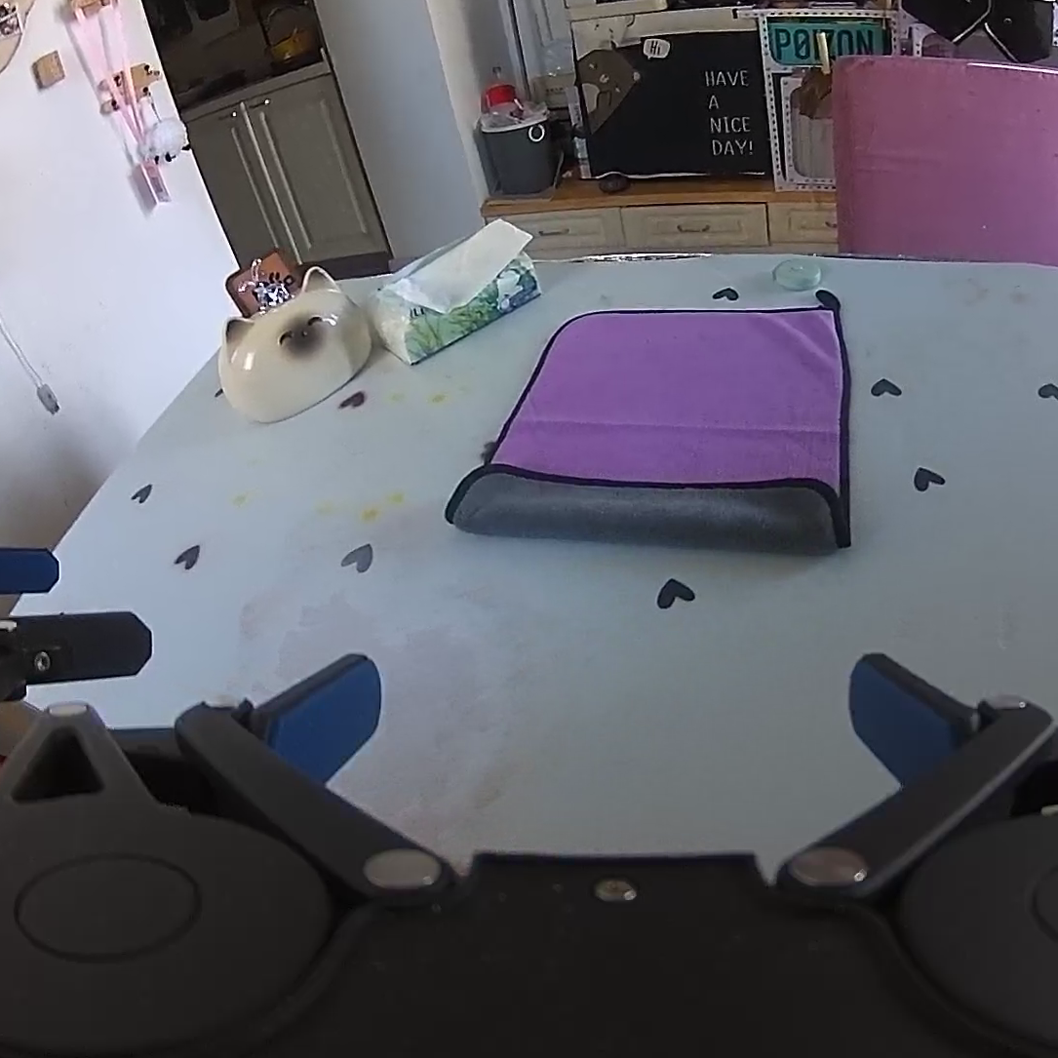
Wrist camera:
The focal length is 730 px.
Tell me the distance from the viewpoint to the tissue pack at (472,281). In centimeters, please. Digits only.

73.6

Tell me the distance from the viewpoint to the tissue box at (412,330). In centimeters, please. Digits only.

71.3

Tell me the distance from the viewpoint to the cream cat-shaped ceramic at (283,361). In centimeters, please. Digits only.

67.7

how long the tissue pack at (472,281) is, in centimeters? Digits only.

17.7

